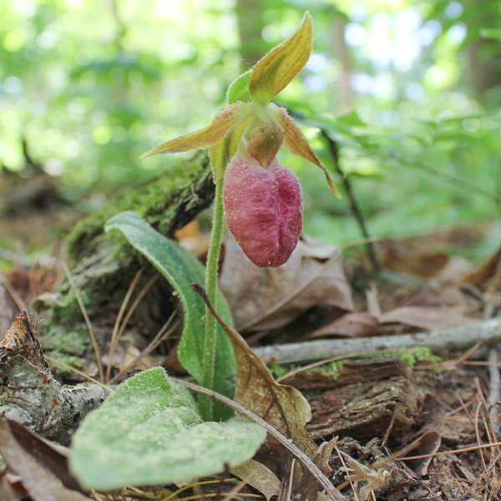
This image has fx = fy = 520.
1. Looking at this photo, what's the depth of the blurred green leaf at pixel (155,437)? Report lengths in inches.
Somewhere near 10.2 inches.
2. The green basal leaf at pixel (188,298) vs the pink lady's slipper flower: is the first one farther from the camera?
Yep.
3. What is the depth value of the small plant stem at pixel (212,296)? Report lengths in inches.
The small plant stem at pixel (212,296) sits about 13.8 inches away.
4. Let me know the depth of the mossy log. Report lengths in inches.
The mossy log sits about 17.1 inches away.
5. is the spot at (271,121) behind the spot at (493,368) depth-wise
Nope.
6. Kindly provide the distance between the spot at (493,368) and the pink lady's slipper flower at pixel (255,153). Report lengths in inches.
Best guess: 10.4 inches.
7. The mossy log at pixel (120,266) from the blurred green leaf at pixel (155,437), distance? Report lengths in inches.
7.9 inches or so.
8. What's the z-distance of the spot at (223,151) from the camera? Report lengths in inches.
Somewhere near 13.3 inches.
